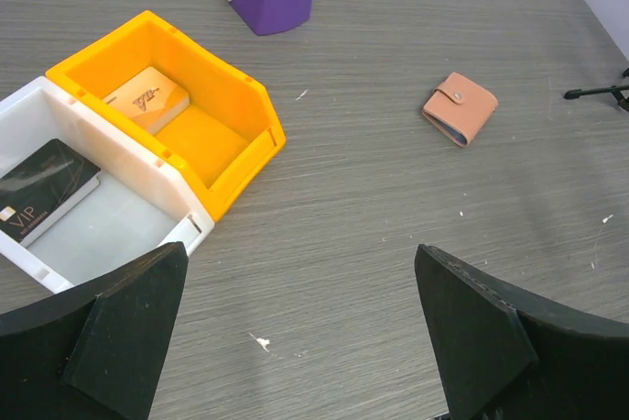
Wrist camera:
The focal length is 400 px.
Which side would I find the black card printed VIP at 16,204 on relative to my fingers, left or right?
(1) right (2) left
2

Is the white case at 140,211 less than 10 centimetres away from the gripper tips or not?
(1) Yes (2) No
2

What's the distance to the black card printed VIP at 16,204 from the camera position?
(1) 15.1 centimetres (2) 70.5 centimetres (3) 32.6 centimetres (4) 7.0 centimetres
3

